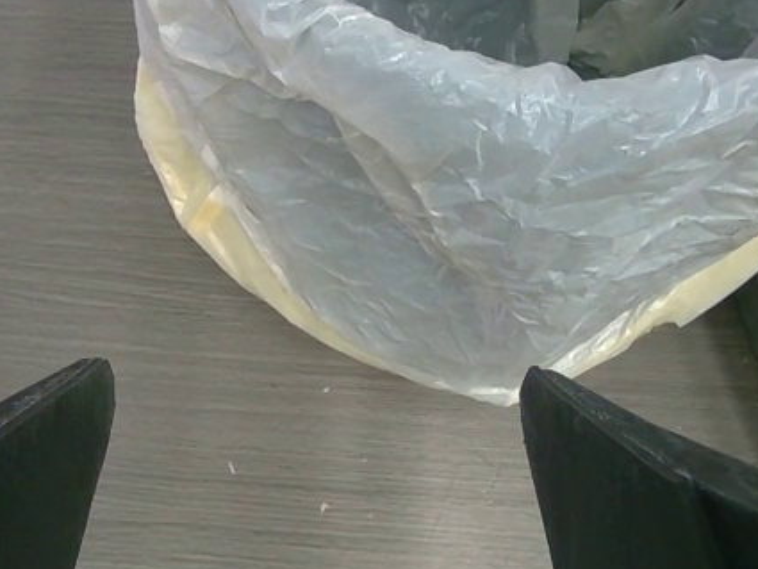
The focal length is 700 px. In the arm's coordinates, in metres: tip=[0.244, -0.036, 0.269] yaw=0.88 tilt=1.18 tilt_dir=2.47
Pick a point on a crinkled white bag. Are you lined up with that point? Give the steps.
Crinkled white bag: pixel (469, 218)
Spot straight below the gripper: (333, 464)
Error right in the picture ≈ 0.037 m
Error up in the picture ≈ 0.040 m
Picture right, in the arm's axes = (cos(yaw), sin(yaw)) = (cos(0.88), sin(0.88)) = (0.637, 0.771)
Picture up, in the arm's axes = (-sin(yaw), cos(yaw)) = (-0.771, 0.637)
Move = error right * picture right + error up * picture up = 0.037 * (0.637, 0.771) + 0.040 * (-0.771, 0.637) = (-0.007, 0.054) m
Target = tip + move = (0.244, -0.036) + (-0.007, 0.054) = (0.237, 0.018) m
Distance to move = sqrt((-0.007)^2 + 0.054^2) = 0.054 m
Lined up (within 0.02 m)? 0.054 >= 0.02, so no
